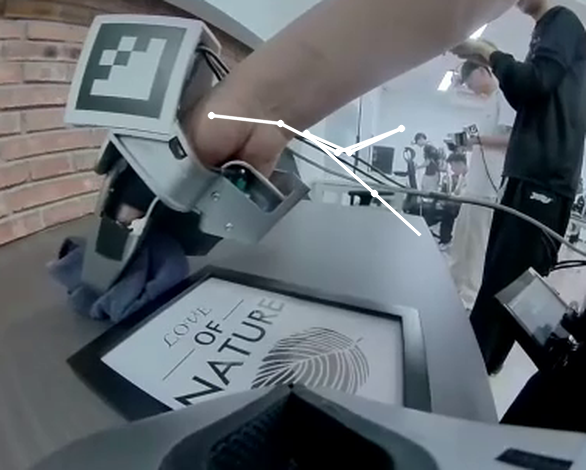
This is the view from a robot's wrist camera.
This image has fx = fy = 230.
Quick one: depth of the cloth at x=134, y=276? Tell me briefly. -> I'd say 6.1 inches.
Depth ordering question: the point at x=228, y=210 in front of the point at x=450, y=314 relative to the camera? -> Yes.
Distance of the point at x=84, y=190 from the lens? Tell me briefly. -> The camera is 19.9 inches from the point at x=84, y=190.
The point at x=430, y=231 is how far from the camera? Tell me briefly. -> The depth is 18.6 inches.
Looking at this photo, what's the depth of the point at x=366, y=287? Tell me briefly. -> Somewhere near 9.1 inches.
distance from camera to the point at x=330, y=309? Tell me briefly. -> Estimated at 7.1 inches.
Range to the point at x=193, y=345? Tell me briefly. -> That's 5.2 inches.
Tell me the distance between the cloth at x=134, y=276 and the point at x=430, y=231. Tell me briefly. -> It's about 20.7 inches.
